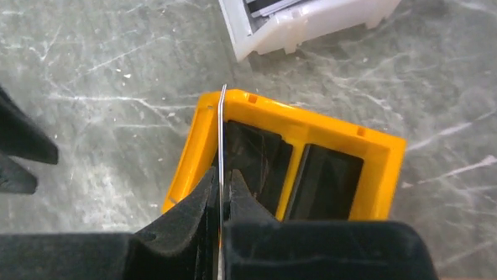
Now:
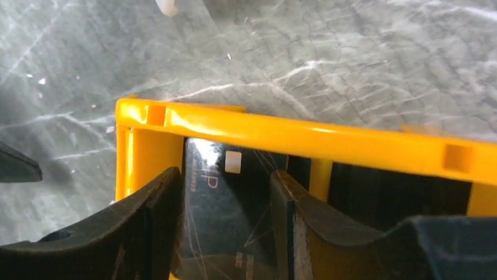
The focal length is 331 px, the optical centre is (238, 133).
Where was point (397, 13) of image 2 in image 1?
[340, 90]
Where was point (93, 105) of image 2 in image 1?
[163, 98]
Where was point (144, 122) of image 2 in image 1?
[245, 100]
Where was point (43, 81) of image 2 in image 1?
[128, 75]
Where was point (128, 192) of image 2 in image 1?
[201, 142]
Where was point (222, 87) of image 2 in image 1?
hidden
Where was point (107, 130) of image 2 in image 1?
[169, 114]
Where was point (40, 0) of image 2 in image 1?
[142, 29]
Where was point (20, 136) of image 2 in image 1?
[97, 106]
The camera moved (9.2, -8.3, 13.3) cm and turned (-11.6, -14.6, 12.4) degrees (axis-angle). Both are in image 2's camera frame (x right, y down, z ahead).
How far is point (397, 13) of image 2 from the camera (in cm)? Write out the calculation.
Match in image 1: (340, 90)
Lens distortion: small
Without the rotation = (340, 90) rotated by (11.6, 14.6, -12.4) degrees = (429, -27)
Parallax in y = -27 - 13 = -40 px
Pixels from centre = -27 - 133 = -160 px
Depth = (focal length * move down - pixels from centre * move ahead) / parallax = (331 * (-8.3) - (-160) * 13.3) / (-40) = (-2747.3 - (-2128)) / (-40) = -619.3 / (-40) = 15.5 cm
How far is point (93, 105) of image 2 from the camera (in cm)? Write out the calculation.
Match in image 1: (163, 98)
Lens distortion: small
Without the rotation = (163, 98) rotated by (11.6, 14.6, -12.4) degrees = (234, 38)
Parallax in x = 234 - 93 = 141 px
Pixels from centre = 234 - 238 = -4 px
Depth = (focal length * move right - pixels from centre * move ahead) / parallax = (331 * 9.2 - (-4) * 13.3) / 141 = (3045.2 - (-53.2)) / 141 = 3098.4 / 141 = 22.0 cm
